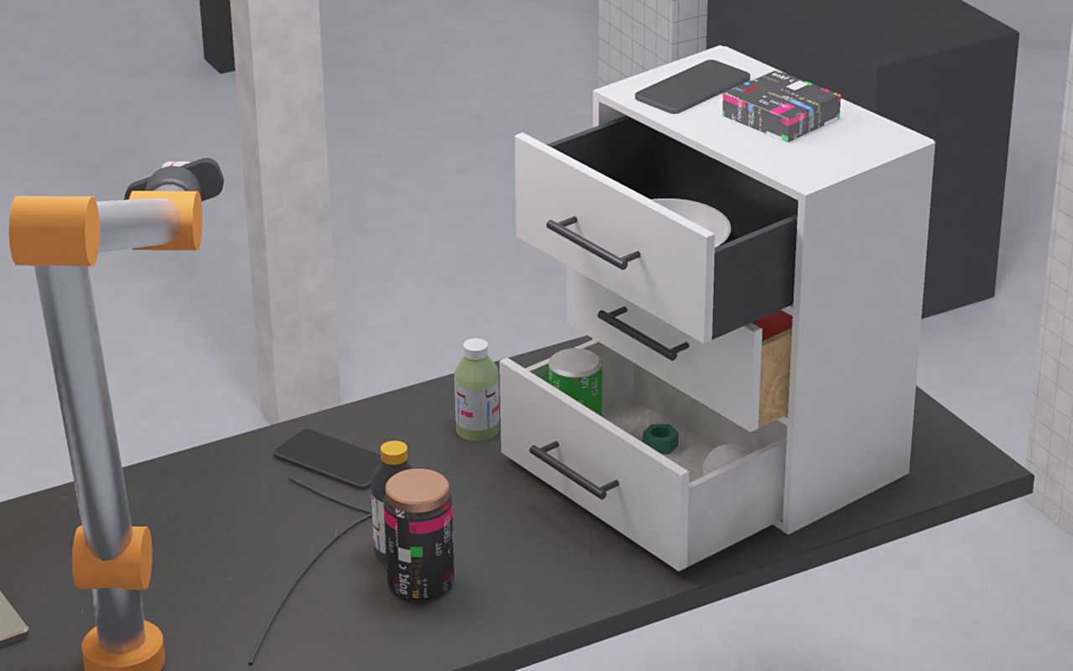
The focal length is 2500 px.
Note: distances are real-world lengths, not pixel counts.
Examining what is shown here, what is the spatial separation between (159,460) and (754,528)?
0.749 meters

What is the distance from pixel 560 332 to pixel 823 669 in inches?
45.33

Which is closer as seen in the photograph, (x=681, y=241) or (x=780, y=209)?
(x=681, y=241)

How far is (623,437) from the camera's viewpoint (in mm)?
2881

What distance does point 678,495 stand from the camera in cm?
282.9

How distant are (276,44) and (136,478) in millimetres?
1327

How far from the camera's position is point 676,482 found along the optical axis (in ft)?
9.262

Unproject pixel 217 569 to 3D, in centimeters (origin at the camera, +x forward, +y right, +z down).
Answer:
(291.0, -37.2, 27.2)

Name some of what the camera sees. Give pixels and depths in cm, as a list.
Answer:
- bottle (476, 392): 311.0 cm
- box (781, 106): 286.4 cm

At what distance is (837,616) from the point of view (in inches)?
161.06

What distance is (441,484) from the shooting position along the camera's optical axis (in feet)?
9.242

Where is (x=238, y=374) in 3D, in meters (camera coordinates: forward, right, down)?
(4.775, -0.570, 0.075)

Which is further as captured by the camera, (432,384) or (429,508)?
(432,384)

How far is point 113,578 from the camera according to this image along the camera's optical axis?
2.655 m

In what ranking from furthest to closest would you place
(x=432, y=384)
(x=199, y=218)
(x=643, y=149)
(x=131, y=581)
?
(x=432, y=384) > (x=643, y=149) > (x=199, y=218) > (x=131, y=581)

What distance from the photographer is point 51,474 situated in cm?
448.0

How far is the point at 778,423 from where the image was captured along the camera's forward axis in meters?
2.986

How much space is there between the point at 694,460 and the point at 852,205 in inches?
17.37
